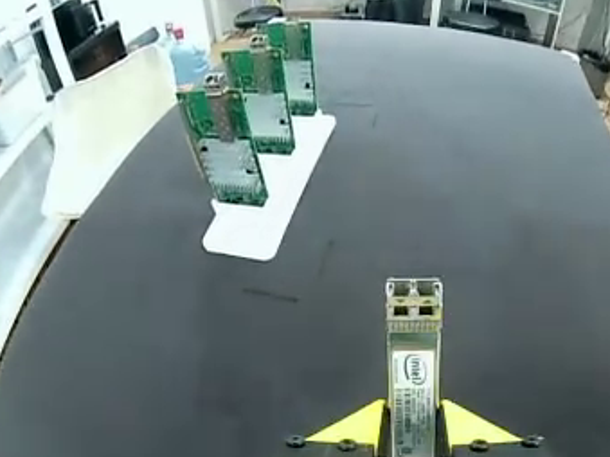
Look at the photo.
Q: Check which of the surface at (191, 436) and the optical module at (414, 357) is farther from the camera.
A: the surface at (191, 436)
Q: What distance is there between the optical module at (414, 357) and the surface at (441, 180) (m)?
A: 0.332 m
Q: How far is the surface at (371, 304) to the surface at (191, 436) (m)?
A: 0.185 m
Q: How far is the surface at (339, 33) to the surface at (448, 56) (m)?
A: 0.242 m
